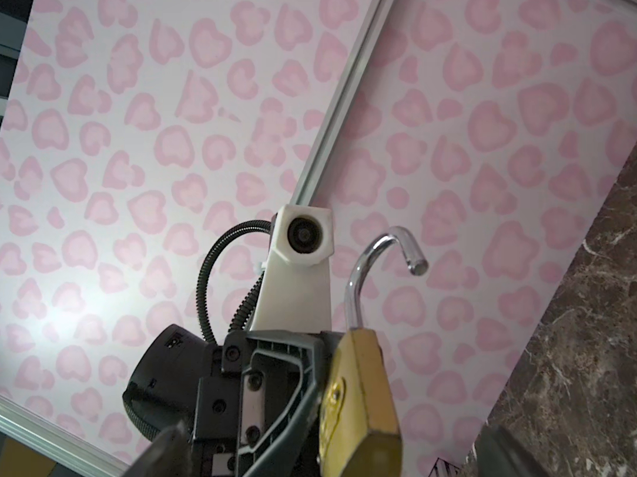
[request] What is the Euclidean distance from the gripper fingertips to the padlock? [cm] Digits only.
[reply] 1.8
